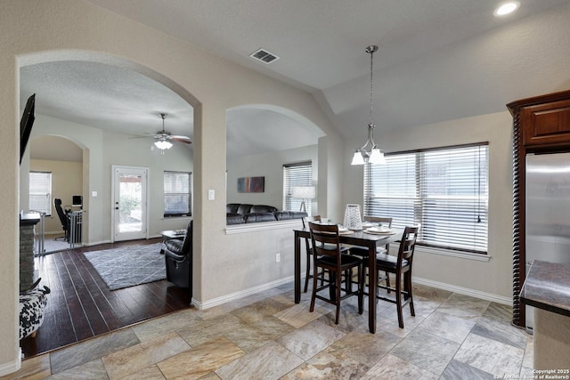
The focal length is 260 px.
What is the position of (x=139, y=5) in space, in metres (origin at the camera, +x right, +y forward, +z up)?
(-1.27, 2.30, 1.61)

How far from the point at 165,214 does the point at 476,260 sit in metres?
7.61

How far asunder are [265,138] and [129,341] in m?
4.81

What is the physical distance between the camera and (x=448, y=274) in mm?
3662

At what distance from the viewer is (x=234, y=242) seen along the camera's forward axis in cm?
334

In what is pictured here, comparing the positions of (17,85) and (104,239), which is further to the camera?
(104,239)

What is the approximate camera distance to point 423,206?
13.1ft

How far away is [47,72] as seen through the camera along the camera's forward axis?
355 centimetres

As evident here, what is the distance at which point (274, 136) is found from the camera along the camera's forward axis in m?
6.11

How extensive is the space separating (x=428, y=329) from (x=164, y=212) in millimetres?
7369

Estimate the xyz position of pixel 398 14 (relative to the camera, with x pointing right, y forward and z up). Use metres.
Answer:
(1.02, 2.37, 1.58)

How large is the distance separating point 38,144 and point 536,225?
10.4 meters

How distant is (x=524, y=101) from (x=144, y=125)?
22.4 ft

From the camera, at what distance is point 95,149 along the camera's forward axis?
6.54 m

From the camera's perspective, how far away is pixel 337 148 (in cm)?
477

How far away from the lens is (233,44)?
290 cm

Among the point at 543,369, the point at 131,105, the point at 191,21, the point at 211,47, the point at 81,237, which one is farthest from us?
the point at 81,237

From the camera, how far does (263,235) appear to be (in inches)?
145

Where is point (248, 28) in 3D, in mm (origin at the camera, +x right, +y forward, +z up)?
(-367, 2615, 1602)

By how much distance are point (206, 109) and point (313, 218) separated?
215 cm

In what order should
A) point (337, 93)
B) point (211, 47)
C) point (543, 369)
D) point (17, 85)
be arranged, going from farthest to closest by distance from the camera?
point (337, 93), point (211, 47), point (17, 85), point (543, 369)

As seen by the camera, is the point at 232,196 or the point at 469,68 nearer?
the point at 469,68

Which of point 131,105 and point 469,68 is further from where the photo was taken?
point 131,105
